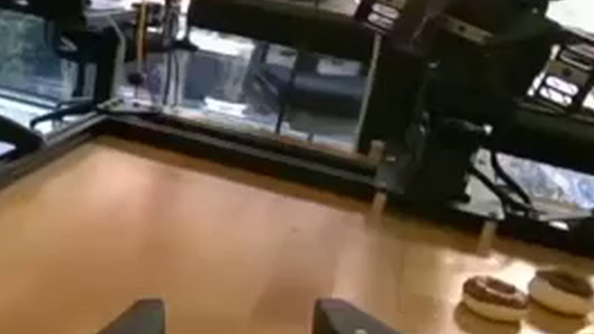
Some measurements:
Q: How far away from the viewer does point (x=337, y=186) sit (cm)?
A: Estimated at 77 cm.
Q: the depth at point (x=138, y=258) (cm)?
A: About 53 cm from the camera.
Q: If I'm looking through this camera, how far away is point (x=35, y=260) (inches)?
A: 19 in from the camera.
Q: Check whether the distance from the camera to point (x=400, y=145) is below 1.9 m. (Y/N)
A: Y.
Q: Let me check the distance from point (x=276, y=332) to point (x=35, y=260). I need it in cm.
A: About 18 cm.
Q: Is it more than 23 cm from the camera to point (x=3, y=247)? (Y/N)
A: Y.
